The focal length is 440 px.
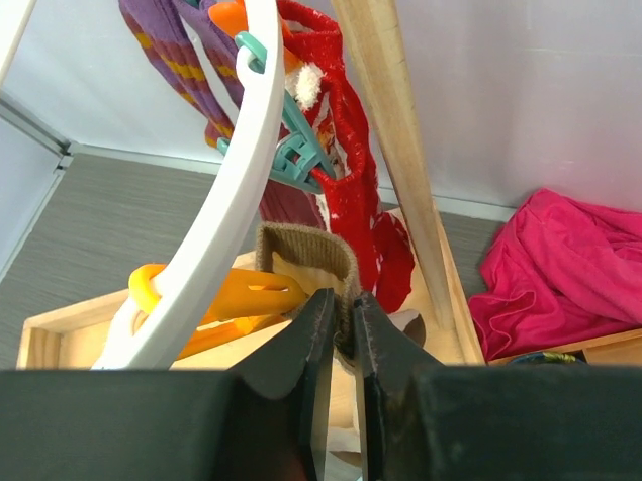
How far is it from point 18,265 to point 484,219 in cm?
72.8

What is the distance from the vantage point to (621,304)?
38.2 centimetres

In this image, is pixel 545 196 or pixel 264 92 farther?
pixel 545 196

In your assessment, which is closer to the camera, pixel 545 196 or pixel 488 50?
pixel 488 50

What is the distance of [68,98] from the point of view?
2.230 feet

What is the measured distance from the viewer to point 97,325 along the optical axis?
0.630 metres

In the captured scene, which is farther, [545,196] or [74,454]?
[545,196]

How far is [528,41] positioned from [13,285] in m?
0.794

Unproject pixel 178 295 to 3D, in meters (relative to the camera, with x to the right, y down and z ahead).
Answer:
(-0.031, 0.012, 0.097)

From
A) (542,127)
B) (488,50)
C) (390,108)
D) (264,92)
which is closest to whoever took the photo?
(264,92)

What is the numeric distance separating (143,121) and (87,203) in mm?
189

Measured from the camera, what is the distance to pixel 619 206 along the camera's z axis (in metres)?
0.449

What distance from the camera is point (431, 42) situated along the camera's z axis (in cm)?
35.2

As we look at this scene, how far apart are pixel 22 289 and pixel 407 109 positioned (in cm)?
76.0

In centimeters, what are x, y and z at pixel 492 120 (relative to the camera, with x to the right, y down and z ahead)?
(16.4, -11.4, 40.6)

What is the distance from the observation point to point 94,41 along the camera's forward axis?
1.714ft

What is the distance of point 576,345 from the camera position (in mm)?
392

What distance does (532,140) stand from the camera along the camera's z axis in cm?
41.0

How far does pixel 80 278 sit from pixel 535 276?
0.638 meters

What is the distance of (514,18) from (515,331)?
28.9 centimetres

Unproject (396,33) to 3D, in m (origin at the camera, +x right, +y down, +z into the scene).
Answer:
(0.023, -0.062, 0.129)

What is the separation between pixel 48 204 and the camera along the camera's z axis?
780 millimetres

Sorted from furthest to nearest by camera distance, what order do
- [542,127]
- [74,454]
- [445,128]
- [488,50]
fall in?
[445,128]
[542,127]
[488,50]
[74,454]
